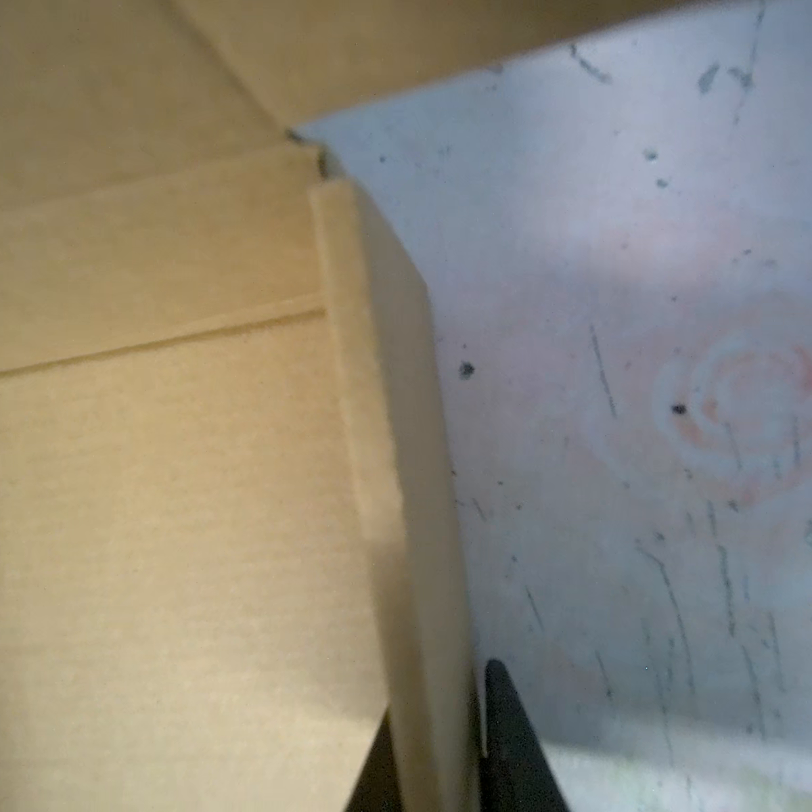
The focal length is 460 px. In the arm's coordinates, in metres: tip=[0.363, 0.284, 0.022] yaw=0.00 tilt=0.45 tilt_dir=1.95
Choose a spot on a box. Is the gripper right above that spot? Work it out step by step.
Box: pixel (127, 562)
Where the gripper would land: (448, 667)
Error right in the image ≈ -0.075 m
Error up in the image ≈ 0.020 m
Image right, in the arm's axes = (cos(yaw), sin(yaw)) = (cos(0.00), sin(0.00)) = (1.000, 0.000)
Image up, in the arm's axes = (-sin(yaw), cos(yaw)) = (0.000, 1.000)
Move = error right × image right + error up × image up = -0.075 × (1.000, 0.000) + 0.020 × (0.000, 1.000) = (-0.075, 0.020) m
Target = tip + move = (0.363, 0.284) + (-0.075, 0.020) = (0.288, 0.304) m
Distance to move = √((-0.075)² + 0.020²) = 0.078 m
Lined up (within 0.02 m)? 0.078 ≥ 0.02, so no
